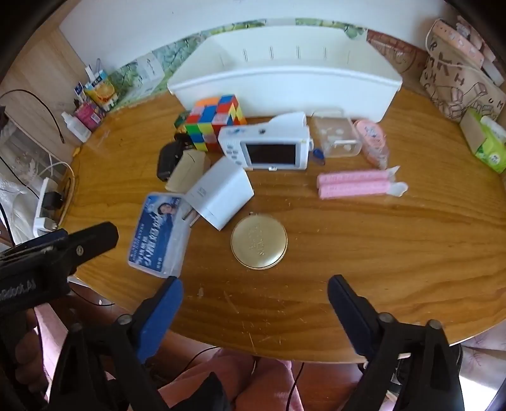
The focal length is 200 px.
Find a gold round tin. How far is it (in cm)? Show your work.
Position in the image: (258, 242)
Edge pixels: (235, 226), (282, 257)
Size in pixels = √((282 − 235)² + (257 − 226)²) = 56 px
Physical size ≈ 5.4 cm
Depth = focal length × physical size / size in pixels = 200 × 5.4 / 56 = 19.3 cm
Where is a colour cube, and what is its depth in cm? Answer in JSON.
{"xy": [213, 121], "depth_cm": 19.0}
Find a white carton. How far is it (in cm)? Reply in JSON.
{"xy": [284, 89], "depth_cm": 19.4}
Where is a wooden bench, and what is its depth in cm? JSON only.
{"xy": [363, 247], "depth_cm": 17.4}
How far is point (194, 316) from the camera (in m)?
0.180
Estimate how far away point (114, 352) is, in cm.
4.6
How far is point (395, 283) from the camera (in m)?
0.155
